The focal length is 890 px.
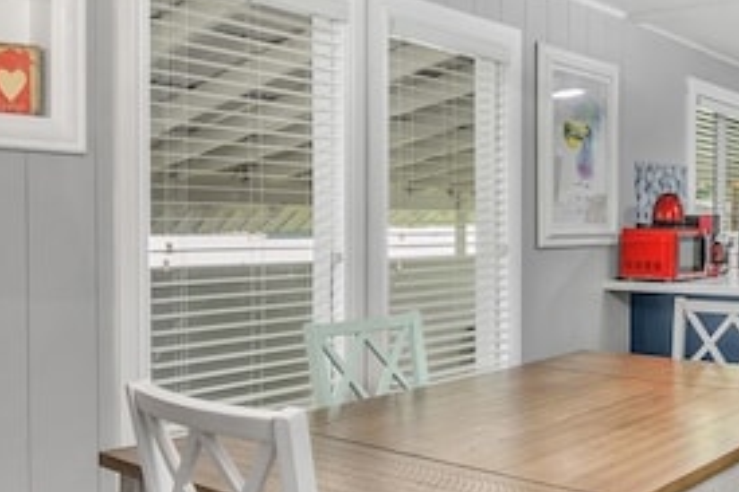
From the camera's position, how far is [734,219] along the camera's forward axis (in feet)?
18.8

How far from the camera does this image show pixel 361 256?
3111 millimetres

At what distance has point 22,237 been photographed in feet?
7.67

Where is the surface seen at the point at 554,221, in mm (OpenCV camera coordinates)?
(852, -110, 3970)

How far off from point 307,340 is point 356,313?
0.65 m

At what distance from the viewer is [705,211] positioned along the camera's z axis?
5.21 metres

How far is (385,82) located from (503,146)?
0.75m

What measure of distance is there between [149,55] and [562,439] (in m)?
1.56

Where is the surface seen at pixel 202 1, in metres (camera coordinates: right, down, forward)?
(-0.48, -0.72, 2.72)

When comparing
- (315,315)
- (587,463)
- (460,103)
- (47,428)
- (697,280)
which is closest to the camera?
(587,463)

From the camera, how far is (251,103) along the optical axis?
2862 mm

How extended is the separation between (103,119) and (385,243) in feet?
3.61

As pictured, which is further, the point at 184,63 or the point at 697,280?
the point at 697,280

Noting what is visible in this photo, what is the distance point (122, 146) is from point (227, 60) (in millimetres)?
474

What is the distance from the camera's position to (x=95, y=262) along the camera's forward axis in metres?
2.46

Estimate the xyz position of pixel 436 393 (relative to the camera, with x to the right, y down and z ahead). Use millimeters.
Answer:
(187, 394, 2375)

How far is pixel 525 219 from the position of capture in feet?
12.5

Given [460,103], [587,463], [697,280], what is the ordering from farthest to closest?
[697,280], [460,103], [587,463]

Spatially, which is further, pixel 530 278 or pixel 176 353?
pixel 530 278

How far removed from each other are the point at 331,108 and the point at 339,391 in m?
1.03

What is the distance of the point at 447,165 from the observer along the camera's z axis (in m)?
3.52

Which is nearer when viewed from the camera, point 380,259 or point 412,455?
point 412,455

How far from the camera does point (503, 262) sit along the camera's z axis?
3743 millimetres
